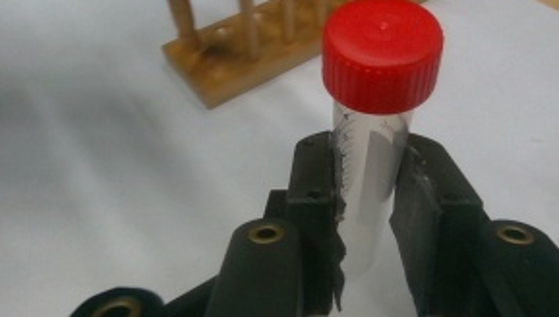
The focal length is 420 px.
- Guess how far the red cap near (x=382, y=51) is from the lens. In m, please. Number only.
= 0.057
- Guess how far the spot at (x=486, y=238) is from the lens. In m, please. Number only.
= 0.066
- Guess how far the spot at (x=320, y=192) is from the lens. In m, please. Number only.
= 0.075
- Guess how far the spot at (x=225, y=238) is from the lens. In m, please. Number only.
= 0.232
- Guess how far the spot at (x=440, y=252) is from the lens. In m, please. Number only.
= 0.072
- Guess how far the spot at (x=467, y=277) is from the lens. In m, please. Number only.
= 0.073
